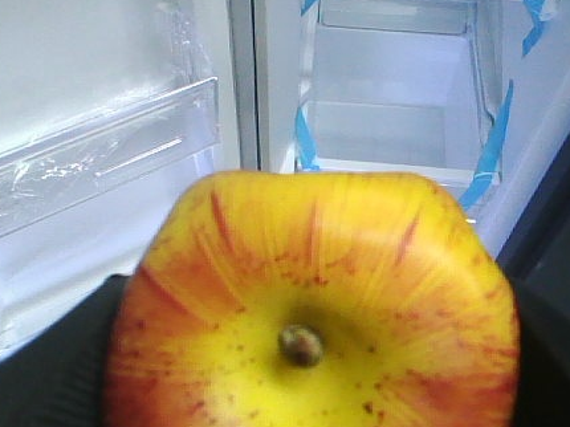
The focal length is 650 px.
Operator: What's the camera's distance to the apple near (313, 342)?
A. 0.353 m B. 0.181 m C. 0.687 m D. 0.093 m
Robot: D.
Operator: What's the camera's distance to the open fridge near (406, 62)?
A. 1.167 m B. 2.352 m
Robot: A.
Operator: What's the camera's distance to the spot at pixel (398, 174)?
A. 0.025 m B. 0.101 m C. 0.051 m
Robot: B.
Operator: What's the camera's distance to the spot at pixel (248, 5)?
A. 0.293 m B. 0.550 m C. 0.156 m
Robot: B.
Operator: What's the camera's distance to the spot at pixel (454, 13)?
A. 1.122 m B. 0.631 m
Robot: A.
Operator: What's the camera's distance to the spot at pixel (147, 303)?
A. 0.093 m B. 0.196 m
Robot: A.
